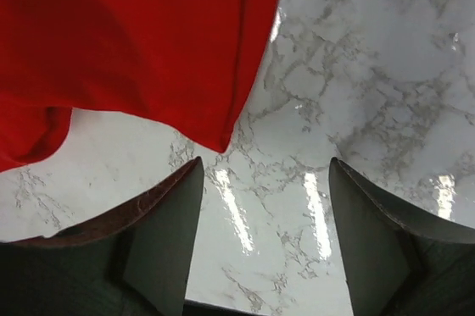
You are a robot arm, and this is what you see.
**how far is the red cloth at (127, 19) away from the gripper tips
Use millimeters. A rough figure will do. Just the number.**
87

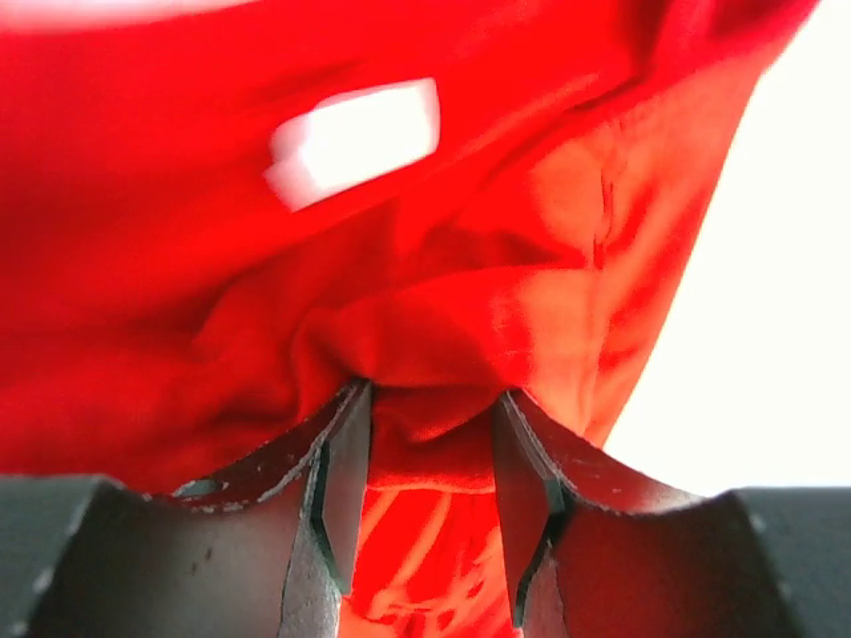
**how far is the white label away from the gripper tips
Use millimeters. A rough figure will do. Just the number.**
71

